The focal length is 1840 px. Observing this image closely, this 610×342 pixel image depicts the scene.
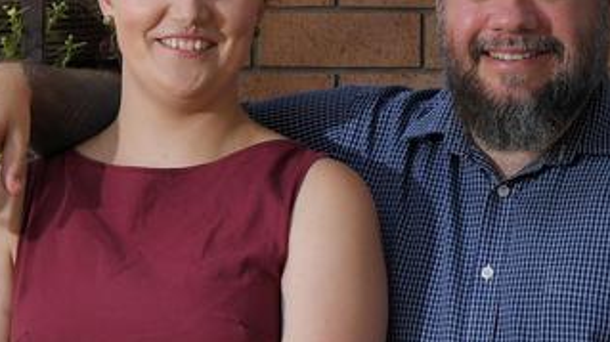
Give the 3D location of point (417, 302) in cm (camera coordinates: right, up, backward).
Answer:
(17, -20, -272)

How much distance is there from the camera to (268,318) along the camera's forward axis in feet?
8.25

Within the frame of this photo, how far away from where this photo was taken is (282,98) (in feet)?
9.96

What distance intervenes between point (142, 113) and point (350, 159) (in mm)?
390

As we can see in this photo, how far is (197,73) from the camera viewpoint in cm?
257

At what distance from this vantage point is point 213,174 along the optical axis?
2.65 m

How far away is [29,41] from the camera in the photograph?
3.65m

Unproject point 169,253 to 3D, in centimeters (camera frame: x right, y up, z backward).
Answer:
(-19, -11, -256)

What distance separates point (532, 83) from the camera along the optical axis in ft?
9.08

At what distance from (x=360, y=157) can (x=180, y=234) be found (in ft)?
1.39

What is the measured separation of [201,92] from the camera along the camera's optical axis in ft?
8.53

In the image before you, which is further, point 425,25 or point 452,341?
point 425,25

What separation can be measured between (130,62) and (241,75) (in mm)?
1096

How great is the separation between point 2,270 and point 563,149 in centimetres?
85

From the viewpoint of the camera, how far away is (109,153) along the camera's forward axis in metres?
2.71

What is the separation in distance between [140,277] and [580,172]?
689mm

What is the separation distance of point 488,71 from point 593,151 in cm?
20

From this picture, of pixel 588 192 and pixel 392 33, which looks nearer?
pixel 588 192

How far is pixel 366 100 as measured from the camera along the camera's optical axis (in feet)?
9.77

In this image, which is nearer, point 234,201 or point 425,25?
point 234,201

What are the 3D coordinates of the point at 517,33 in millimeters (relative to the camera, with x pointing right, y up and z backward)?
(321, 208, -2772)
